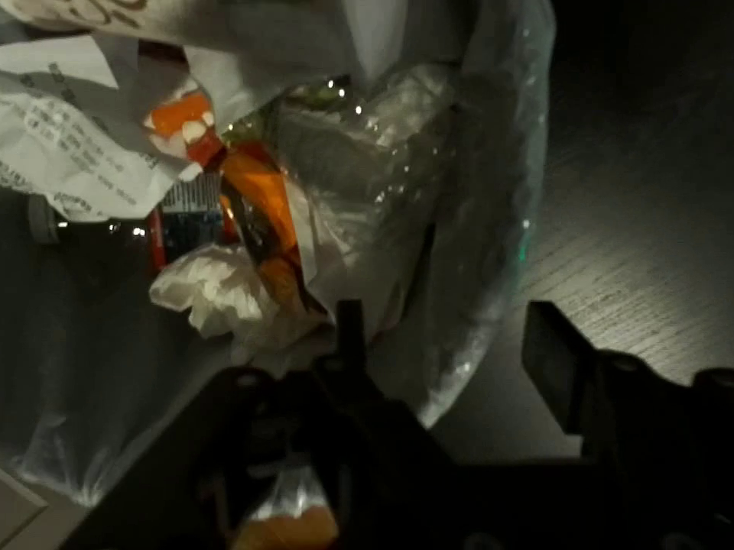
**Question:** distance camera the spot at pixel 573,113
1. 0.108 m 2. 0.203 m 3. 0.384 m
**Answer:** 3

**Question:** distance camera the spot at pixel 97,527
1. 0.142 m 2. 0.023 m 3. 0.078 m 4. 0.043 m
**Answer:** 3

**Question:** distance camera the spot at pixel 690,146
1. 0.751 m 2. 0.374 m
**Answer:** 2

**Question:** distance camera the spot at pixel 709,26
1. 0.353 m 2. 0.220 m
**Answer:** 1

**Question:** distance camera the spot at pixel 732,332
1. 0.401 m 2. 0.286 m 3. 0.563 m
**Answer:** 1

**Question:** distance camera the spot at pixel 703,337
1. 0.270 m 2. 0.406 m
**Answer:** 2

